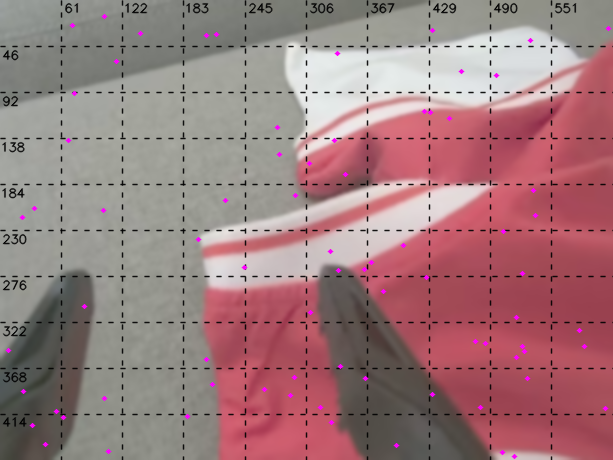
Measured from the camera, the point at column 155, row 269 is 19.7 cm away.
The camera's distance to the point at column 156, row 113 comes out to 27.0 cm.
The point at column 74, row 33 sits 40.9 cm from the camera.
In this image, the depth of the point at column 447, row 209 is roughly 15.4 cm.
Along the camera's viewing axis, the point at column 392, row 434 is 7.9 cm out.
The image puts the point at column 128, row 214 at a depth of 21.6 cm.
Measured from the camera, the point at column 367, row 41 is 33.8 cm away.
